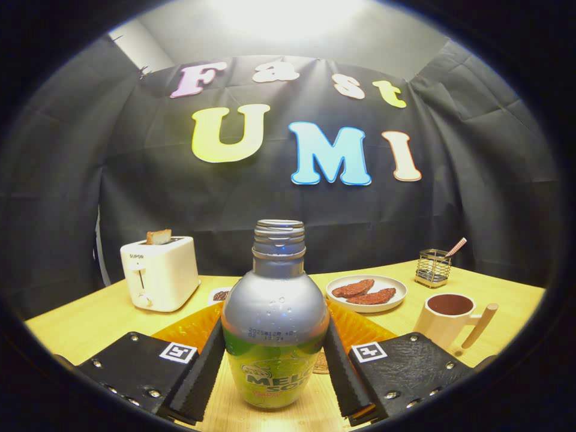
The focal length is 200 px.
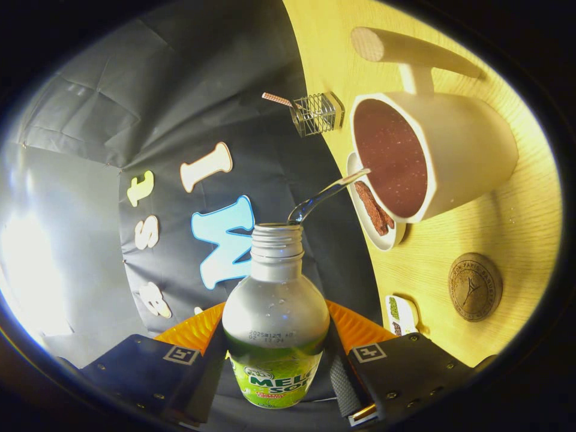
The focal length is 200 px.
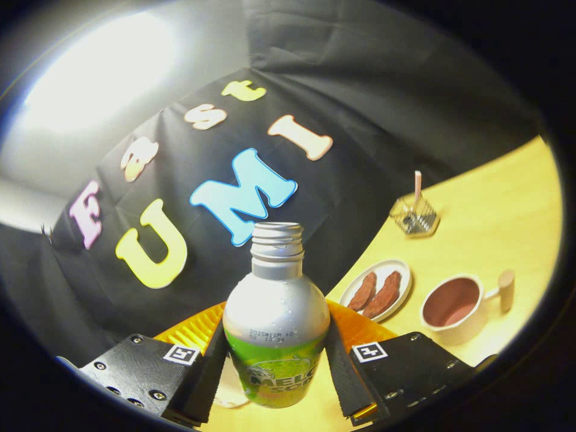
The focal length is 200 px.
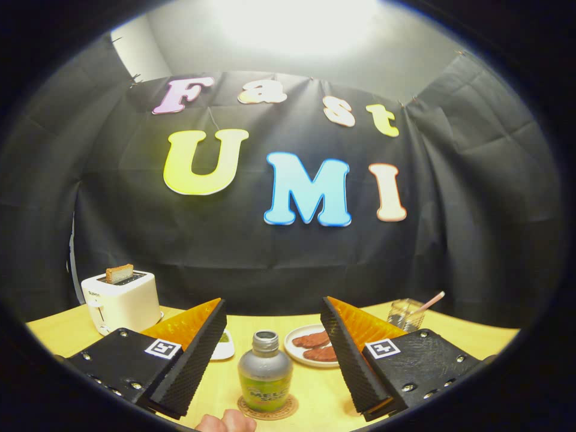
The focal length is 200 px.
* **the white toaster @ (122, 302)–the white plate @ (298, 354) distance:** 0.366 metres
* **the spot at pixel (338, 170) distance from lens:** 0.722 metres
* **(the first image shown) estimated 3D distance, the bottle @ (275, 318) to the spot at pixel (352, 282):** 0.463 metres
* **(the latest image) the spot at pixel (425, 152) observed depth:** 0.874 metres
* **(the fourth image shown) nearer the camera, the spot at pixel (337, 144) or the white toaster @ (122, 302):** The white toaster @ (122, 302)
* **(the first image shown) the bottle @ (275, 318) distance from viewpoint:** 0.082 metres
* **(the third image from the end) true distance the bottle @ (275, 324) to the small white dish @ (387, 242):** 0.292 metres
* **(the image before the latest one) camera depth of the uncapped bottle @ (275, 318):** 0.083 metres
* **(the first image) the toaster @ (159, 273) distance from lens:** 0.294 metres
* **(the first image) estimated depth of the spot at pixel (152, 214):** 0.584 metres
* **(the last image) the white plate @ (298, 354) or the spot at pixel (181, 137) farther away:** The spot at pixel (181, 137)
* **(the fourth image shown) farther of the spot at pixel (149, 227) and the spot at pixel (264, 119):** The spot at pixel (264, 119)
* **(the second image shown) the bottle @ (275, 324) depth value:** 0.082 metres
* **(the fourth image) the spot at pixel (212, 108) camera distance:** 0.669 metres
